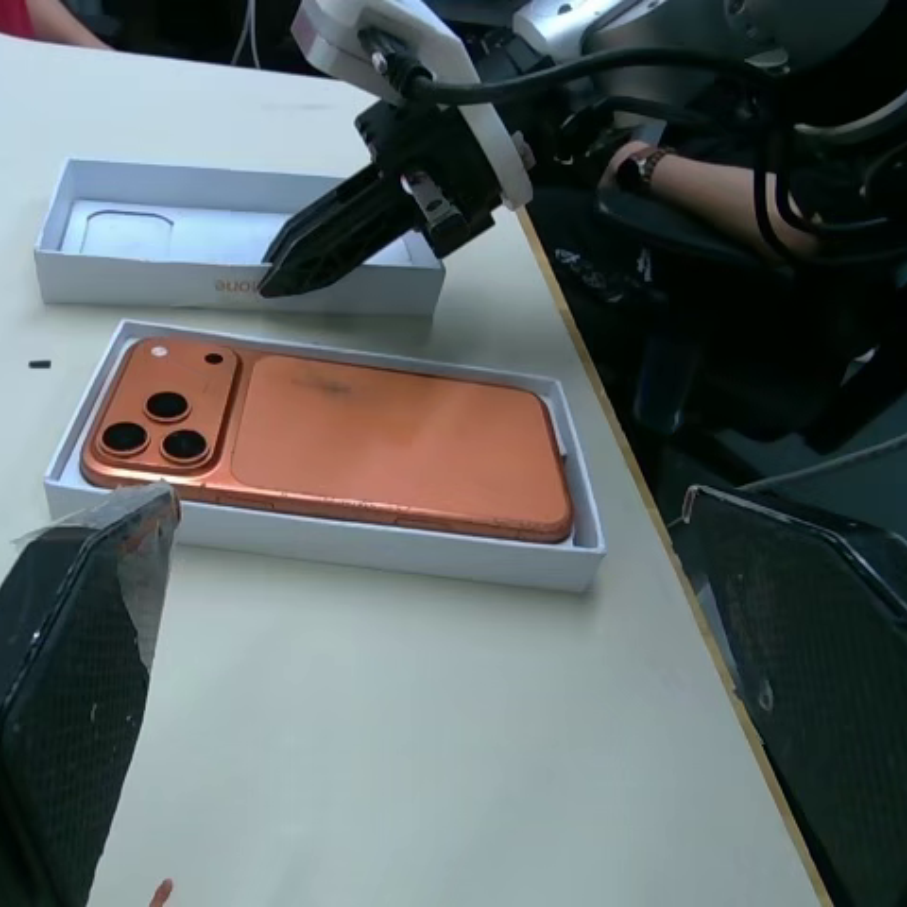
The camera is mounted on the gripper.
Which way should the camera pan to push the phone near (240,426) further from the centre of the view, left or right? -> right
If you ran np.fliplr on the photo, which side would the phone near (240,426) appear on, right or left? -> right
